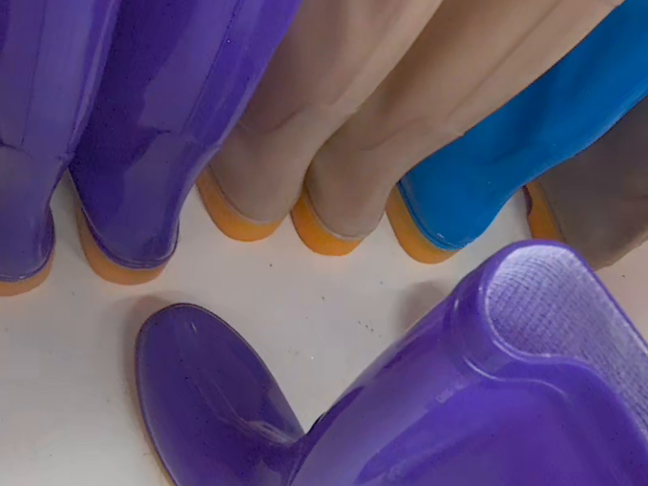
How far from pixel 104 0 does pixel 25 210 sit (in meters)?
0.15

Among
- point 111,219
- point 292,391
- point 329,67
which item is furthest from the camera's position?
point 292,391

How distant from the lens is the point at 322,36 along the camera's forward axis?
34.2 cm

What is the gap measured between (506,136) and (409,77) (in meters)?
0.10

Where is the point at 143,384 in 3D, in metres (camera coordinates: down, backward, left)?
(0.080, -0.369, 0.108)

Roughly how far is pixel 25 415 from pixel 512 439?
28.9 centimetres

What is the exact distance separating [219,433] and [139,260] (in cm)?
12.0

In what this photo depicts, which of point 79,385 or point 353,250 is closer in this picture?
point 79,385

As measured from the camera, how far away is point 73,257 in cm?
41.8

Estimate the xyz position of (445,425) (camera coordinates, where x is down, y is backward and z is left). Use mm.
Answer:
(52, -190, -36)

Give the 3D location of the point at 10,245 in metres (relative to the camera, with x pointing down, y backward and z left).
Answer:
(0.002, -0.341, 0.172)

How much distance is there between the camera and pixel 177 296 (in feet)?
1.43

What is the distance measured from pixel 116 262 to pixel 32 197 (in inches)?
3.87

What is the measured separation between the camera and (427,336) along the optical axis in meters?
0.19

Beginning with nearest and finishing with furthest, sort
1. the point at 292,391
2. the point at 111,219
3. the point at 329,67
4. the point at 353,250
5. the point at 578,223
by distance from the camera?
the point at 329,67 < the point at 111,219 < the point at 292,391 < the point at 353,250 < the point at 578,223

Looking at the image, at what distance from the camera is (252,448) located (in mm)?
335

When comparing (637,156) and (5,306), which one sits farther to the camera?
(637,156)

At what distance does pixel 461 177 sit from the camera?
0.50 m

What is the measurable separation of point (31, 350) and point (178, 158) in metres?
0.15

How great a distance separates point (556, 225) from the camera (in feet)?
2.00

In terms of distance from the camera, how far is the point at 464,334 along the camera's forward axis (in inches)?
6.74

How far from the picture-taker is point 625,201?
1.820 feet

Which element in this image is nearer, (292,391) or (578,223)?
(292,391)
